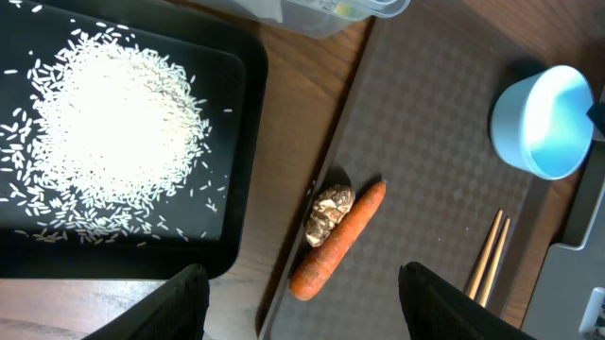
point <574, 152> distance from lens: 34.0 cm
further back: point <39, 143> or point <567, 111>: Point <567, 111>
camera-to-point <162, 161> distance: 24.3 cm
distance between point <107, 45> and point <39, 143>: 8.4 cm
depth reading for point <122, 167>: 23.4 cm
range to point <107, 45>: 22.1 cm
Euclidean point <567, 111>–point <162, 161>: 43.0 cm
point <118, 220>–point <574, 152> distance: 46.2 cm
